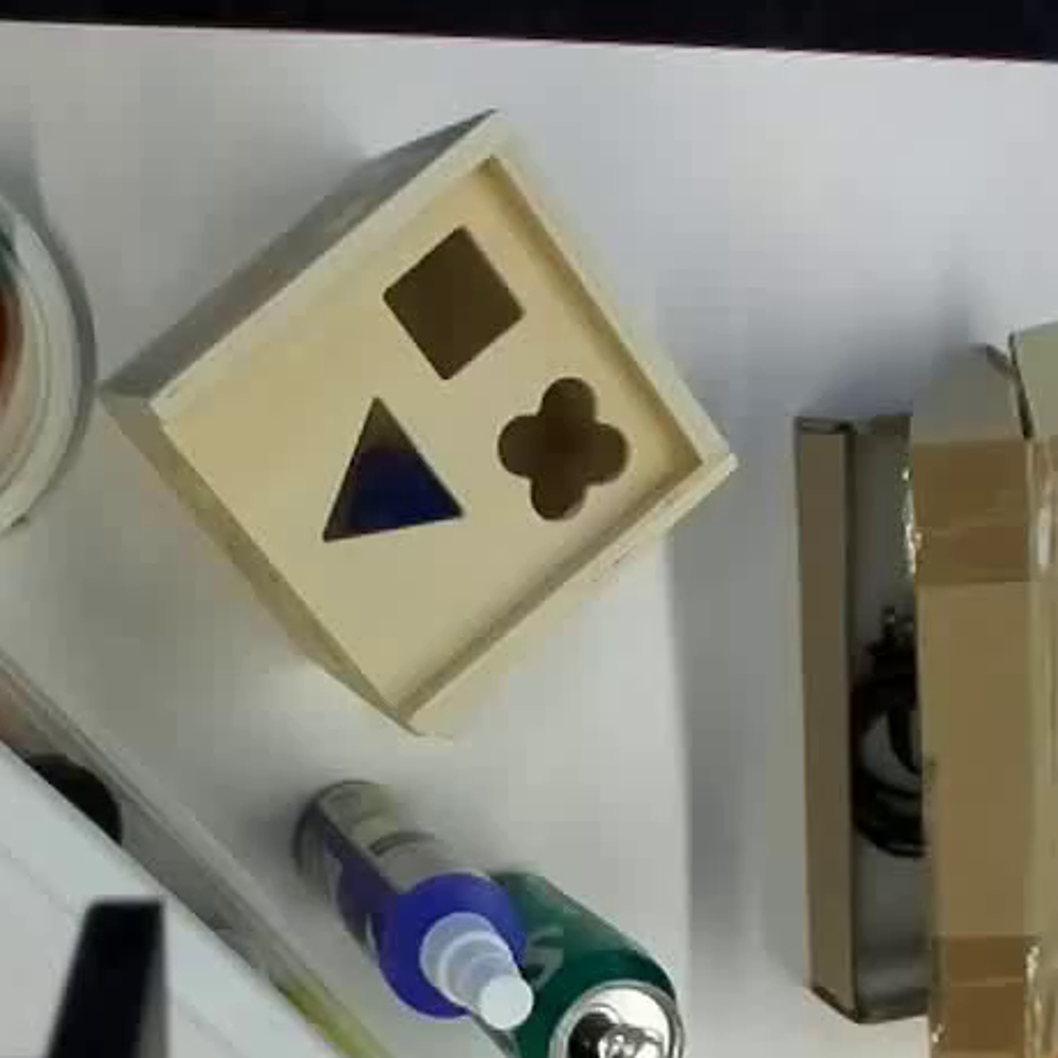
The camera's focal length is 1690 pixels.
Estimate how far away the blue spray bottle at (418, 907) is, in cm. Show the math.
True span ≈ 4.5 cm
Edge pixels: (367, 948), (470, 868)
Span in pixels = √((470 − 367)² + (948 − 868)²) = 130 px
Depth = focal length × true span / span in pixels = 1690 × 4.5 / 130 = 58.5 cm
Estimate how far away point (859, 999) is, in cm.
74.6
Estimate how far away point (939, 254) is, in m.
0.712
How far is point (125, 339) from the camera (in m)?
0.637
